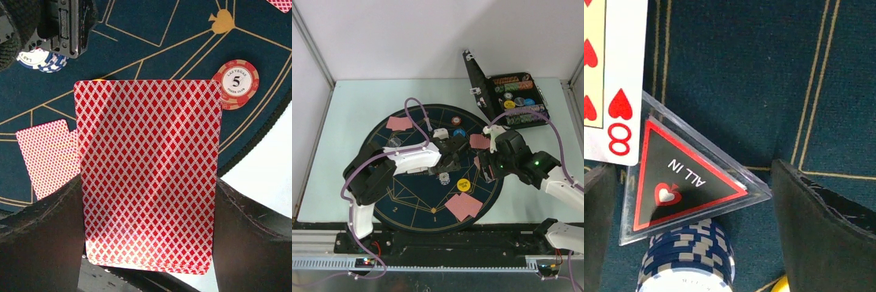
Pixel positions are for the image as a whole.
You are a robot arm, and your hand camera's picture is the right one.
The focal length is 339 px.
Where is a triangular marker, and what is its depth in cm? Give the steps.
Location: (682, 189)
Edge pixels: (659, 102), (696, 221)
Apparent size = √((696 − 659)² + (221 − 102)²) = 125 px
True size ≈ 5.5 cm
Distance from the camera = focal length × true size / apparent size = 339 × 5.5 / 125 = 14.9 cm
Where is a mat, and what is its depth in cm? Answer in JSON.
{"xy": [874, 56], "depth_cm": 13.4}
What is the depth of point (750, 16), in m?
0.128
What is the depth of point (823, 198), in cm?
9.9
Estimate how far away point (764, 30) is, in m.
0.130
